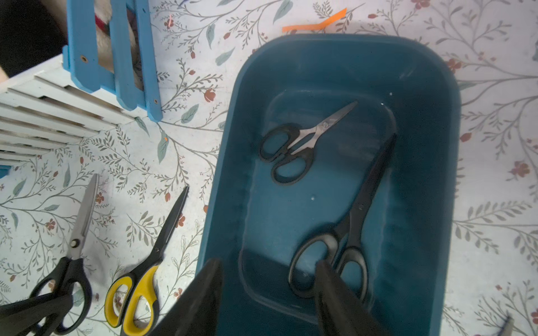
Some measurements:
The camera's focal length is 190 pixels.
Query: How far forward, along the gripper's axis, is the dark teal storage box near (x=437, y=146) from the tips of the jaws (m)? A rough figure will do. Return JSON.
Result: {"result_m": 0.07}
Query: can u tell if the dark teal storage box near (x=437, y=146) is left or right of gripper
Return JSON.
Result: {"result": "right"}
